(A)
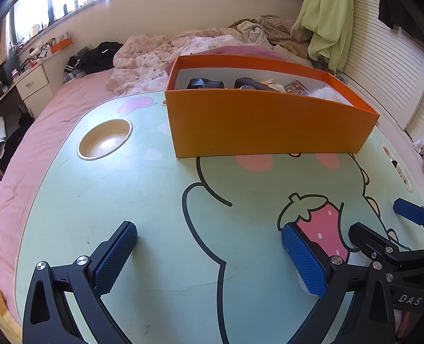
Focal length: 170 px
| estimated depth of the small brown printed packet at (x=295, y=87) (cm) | 21.4 |
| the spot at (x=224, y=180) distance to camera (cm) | 14.1 |
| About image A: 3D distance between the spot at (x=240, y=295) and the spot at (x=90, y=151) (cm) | 21.5 |
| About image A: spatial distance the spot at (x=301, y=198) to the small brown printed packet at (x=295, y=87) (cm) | 17.7 |
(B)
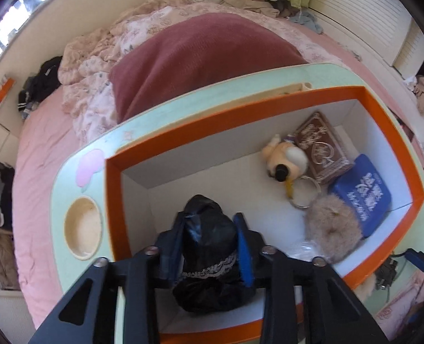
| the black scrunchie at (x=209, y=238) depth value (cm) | 9.4 |
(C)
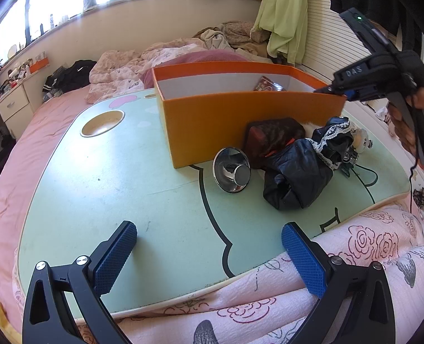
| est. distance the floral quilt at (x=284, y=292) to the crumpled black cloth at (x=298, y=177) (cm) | 7.5 |
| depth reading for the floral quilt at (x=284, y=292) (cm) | 7.7 |
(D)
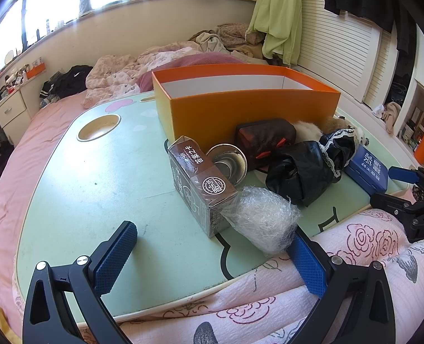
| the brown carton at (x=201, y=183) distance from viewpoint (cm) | 9.5 |
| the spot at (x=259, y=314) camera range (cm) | 6.6 |
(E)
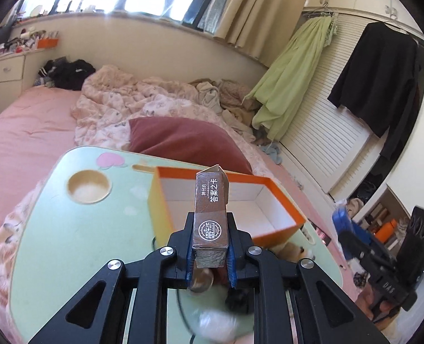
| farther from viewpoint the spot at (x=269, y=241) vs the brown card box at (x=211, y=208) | spot at (x=269, y=241) |
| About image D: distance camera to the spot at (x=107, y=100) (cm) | 58.0 |
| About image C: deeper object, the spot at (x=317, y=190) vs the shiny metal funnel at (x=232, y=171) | shiny metal funnel at (x=232, y=171) |
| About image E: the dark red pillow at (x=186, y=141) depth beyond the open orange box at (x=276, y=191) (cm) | 8.7 |
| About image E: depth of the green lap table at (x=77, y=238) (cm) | 14.9 |
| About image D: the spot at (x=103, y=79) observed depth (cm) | 69.0 |
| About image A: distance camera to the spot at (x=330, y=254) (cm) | 9.8 |
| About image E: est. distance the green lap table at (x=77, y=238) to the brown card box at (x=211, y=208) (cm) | 17.8 |
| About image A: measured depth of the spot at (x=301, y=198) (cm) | 13.1 |
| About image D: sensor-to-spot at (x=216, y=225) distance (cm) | 10.4 |
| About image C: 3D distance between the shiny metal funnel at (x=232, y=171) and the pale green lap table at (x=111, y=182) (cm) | 11.0 |
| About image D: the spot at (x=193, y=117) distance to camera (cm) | 12.5 |
